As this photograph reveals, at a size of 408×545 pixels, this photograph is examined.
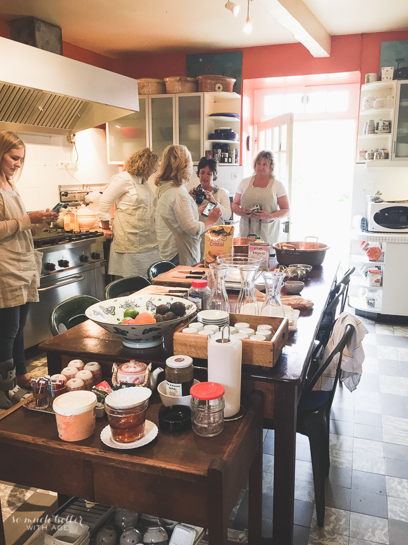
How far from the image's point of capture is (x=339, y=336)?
6.38ft

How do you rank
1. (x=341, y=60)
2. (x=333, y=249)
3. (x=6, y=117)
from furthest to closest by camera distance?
(x=333, y=249), (x=341, y=60), (x=6, y=117)

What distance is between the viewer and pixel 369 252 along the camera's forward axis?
4.54 meters

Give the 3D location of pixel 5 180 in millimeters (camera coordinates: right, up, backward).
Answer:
(-1186, 551, -2732)

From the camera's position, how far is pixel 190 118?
5398 millimetres

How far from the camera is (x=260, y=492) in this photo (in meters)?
1.56

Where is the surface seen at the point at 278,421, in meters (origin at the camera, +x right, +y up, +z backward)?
(0.23, -0.46, -1.40)

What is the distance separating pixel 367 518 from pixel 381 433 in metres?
0.77

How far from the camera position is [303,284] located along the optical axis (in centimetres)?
234

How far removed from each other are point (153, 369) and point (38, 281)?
5.65 ft

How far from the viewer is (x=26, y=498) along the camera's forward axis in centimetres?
208

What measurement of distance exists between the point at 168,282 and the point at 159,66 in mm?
4256

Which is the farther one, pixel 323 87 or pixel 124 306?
pixel 323 87

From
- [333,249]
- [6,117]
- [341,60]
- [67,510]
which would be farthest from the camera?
[333,249]

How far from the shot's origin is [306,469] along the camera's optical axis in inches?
89.0

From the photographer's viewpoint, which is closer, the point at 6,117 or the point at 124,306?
the point at 124,306

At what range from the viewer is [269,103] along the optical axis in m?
5.99

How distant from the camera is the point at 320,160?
8820 millimetres

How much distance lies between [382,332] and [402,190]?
1.65 metres

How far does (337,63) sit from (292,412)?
15.5 feet

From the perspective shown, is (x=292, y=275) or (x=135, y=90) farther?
(x=135, y=90)

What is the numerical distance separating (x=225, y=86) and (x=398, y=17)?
1861 mm

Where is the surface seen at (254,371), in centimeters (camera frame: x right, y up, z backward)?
(16, -30, -140)
